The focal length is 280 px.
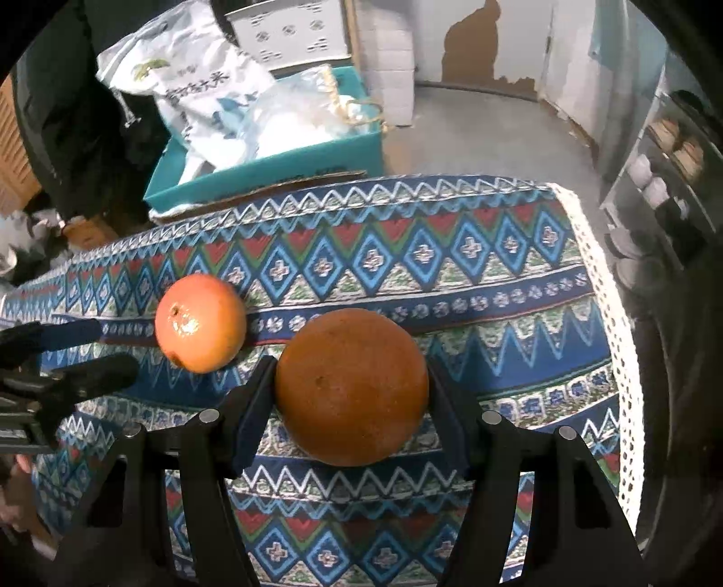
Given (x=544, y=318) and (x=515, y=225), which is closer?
(x=544, y=318)

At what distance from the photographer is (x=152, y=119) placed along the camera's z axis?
1.083ft

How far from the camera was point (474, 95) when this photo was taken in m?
1.022

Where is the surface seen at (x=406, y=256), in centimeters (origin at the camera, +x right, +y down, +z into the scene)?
(4.0, -2.5, 19.6)

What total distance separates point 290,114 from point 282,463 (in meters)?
0.386

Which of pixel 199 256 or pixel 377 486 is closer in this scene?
pixel 377 486

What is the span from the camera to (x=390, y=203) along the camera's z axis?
0.673 feet

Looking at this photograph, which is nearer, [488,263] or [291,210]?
[488,263]

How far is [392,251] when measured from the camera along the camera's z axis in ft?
0.650

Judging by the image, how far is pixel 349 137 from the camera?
293 millimetres

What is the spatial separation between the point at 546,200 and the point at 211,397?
0.997 ft

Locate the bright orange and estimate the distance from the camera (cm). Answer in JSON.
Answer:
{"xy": [201, 323], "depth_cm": 14.7}

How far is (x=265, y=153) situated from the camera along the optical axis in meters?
0.329

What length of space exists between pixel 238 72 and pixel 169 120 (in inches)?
5.76

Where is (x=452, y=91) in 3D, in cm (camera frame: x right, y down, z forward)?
(50.2, -98.1, 103.9)

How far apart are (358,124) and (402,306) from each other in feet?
0.757

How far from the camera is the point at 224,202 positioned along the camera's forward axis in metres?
0.340

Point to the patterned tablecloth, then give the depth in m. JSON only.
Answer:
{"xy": [497, 271], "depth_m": 0.180}

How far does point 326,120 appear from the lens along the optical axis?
31.5 cm
